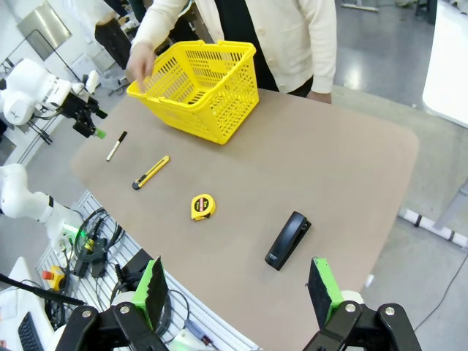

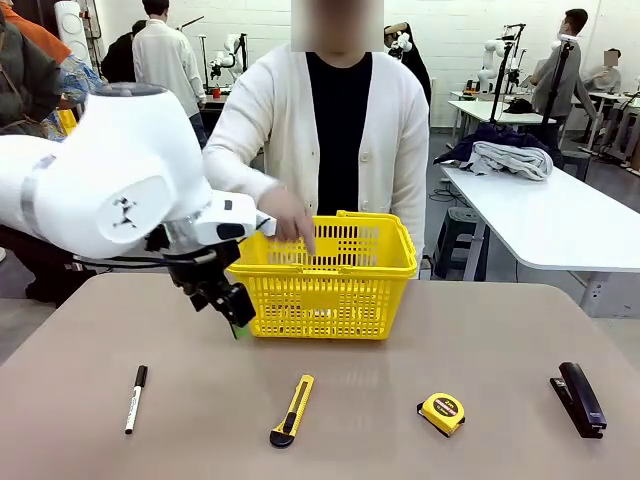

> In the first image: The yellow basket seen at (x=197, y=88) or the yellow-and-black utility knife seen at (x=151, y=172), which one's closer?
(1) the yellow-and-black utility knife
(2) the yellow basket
(1)
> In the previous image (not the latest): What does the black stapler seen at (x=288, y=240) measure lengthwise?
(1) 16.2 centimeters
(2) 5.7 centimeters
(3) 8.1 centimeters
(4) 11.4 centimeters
(4)
